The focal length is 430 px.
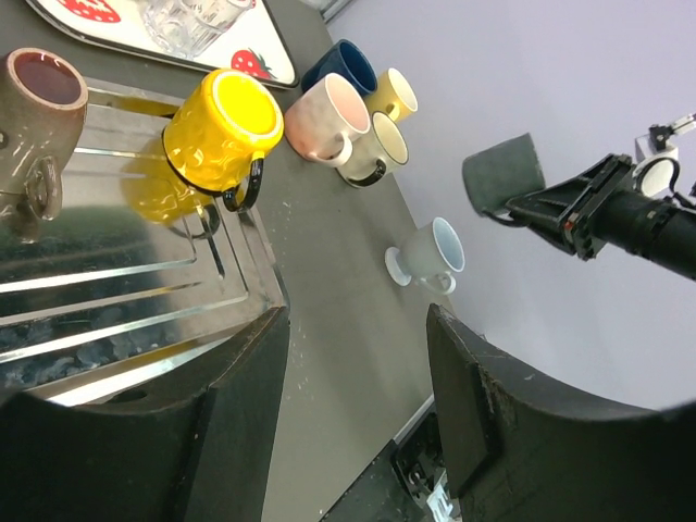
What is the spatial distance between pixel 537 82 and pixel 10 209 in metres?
0.72

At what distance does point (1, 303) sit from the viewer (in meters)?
0.27

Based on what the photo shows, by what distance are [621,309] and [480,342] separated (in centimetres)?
71.6

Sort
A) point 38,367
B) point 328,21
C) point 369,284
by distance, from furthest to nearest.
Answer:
point 328,21
point 369,284
point 38,367

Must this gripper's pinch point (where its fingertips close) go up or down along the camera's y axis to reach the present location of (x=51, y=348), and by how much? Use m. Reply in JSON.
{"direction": "down", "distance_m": 0.038}

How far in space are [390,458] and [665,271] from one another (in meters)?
0.51

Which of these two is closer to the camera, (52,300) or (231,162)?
(52,300)

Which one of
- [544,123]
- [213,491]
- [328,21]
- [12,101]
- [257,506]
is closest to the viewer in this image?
[213,491]

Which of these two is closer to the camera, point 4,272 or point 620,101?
point 4,272

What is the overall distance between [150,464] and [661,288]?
2.586 ft

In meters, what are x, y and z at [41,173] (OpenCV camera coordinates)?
(-0.204, -0.058, 0.274)

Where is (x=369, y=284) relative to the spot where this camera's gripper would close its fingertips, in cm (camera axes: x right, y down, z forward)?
(2.1, 1.3, 44.7)

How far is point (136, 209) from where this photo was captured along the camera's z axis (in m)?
0.36

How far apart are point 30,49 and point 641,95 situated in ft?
2.41

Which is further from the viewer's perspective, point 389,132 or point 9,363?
point 389,132

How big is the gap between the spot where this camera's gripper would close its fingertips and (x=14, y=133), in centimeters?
24.8

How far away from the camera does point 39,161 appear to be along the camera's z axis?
0.899ft

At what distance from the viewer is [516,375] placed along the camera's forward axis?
0.09 meters

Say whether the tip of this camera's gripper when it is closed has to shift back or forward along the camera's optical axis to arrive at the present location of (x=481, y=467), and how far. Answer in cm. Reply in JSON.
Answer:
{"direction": "back", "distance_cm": 6.6}

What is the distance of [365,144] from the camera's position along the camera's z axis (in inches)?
23.44

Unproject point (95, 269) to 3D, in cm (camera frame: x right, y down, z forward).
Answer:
(-19.5, 0.6, 31.8)

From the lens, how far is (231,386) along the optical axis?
0.08 metres

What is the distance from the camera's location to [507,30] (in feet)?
2.31

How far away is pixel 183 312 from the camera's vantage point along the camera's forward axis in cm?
35.9

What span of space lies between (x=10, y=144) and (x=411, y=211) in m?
0.64

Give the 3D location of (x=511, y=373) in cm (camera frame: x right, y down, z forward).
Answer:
(3.2, 2.3, 8.7)

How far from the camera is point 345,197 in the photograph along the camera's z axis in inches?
24.93
